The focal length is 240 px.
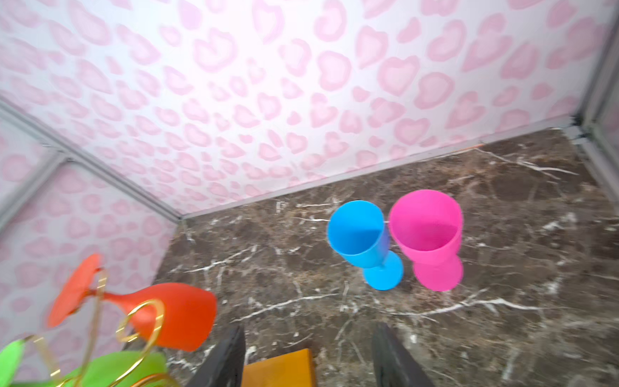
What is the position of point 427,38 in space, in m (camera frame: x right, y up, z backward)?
(0.195, 0.239, -0.403)

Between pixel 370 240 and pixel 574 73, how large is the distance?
43.5 centimetres

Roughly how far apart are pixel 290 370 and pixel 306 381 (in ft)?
0.120

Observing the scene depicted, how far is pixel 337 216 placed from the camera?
37.0cm

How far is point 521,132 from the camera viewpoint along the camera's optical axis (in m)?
0.483

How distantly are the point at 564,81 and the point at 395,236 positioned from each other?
423 mm

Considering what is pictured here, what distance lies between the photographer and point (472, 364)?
12.81 inches

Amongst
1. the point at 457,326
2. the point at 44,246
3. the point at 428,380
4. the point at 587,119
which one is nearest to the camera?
the point at 428,380

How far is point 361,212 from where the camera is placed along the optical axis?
1.220ft

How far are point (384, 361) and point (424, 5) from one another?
1.499 ft

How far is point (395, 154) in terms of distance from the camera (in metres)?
0.594

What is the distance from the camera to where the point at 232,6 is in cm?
40.4

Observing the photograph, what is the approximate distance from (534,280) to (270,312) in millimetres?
465

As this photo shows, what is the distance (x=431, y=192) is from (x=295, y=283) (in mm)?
344

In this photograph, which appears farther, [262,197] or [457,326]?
[262,197]

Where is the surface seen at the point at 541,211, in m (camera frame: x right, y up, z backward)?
(0.375, -0.028, -0.386)

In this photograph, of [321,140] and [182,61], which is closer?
[182,61]

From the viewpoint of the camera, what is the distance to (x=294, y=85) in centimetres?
49.4

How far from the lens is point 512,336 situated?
12.72 inches

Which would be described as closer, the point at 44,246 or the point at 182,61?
the point at 182,61

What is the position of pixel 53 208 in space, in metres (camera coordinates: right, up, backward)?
(-0.727, -0.039, -0.662)

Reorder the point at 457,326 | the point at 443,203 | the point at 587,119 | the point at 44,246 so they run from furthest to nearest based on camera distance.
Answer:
the point at 44,246, the point at 587,119, the point at 457,326, the point at 443,203

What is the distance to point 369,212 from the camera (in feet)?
1.187
